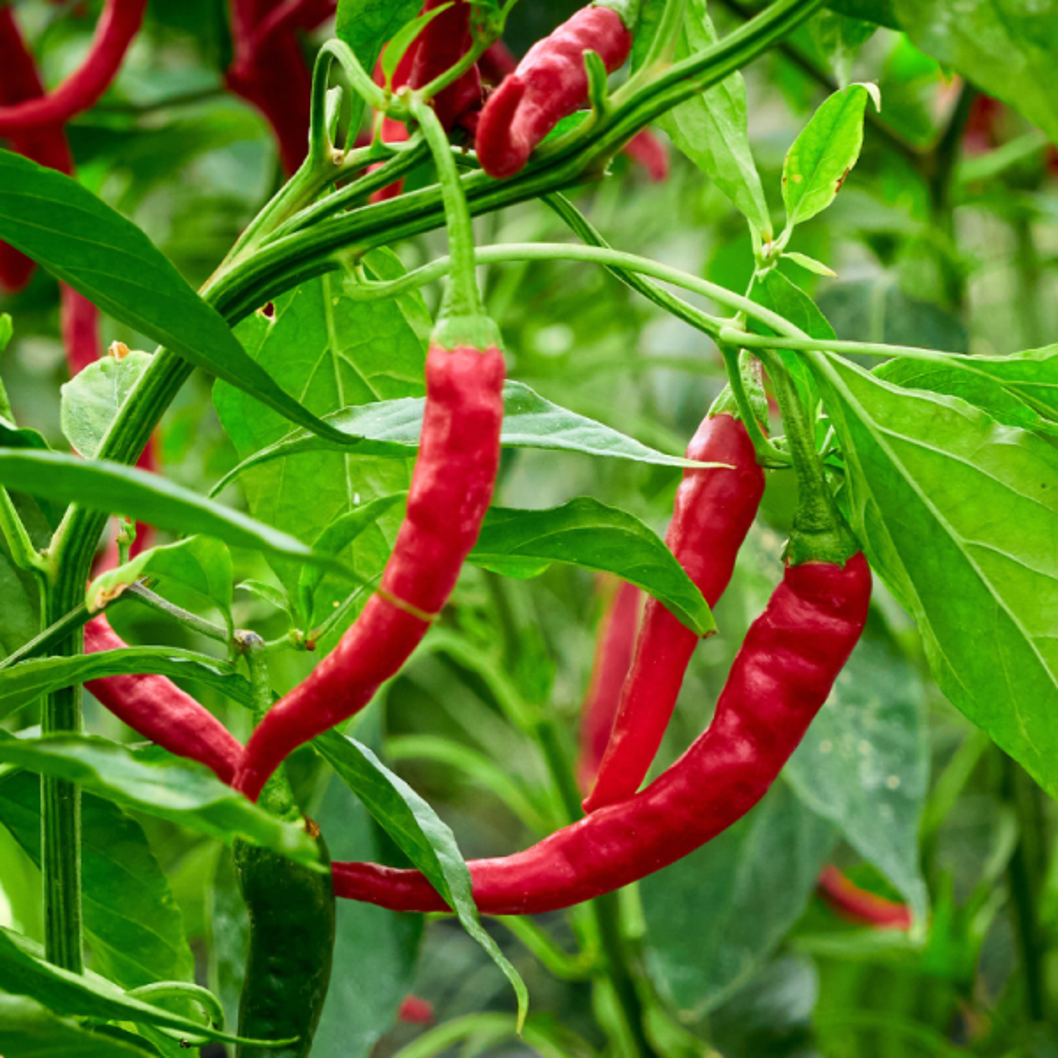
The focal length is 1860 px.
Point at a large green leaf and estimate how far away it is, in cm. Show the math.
Location: (515, 434)
Endpoints: (212, 491), (695, 462)
Span in pixels = sqrt((695 - 212)^2 + (491 - 462)^2) = 484 px
Physical span ≈ 10.1 cm
Depth = focal length * physical span / span in pixels = 1860 * 10.1 / 484 = 38.8 cm
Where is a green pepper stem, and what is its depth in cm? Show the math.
Location: (812, 484)
Endpoints: (774, 355), (827, 561)
Span in pixels = sqrt((827 - 774)^2 + (561 - 355)^2) = 213 px
Physical span ≈ 4.6 cm
Depth = focal length * physical span / span in pixels = 1860 * 4.6 / 213 = 40.2 cm
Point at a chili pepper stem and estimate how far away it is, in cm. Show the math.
Location: (461, 247)
Endpoints: (420, 99), (471, 346)
Span in pixels = sqrt((471 - 420)^2 + (346 - 99)^2) = 252 px
Physical span ≈ 4.6 cm
Depth = focal length * physical span / span in pixels = 1860 * 4.6 / 252 = 34.0 cm
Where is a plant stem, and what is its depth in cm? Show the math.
Location: (62, 822)
Endpoints: (52, 593), (62, 967)
Span in pixels = sqrt((62 - 52)^2 + (967 - 593)^2) = 374 px
Physical span ≈ 7.8 cm
Depth = focal length * physical span / span in pixels = 1860 * 7.8 / 374 = 38.8 cm
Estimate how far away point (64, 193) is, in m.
0.360
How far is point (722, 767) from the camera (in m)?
0.410
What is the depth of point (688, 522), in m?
0.428
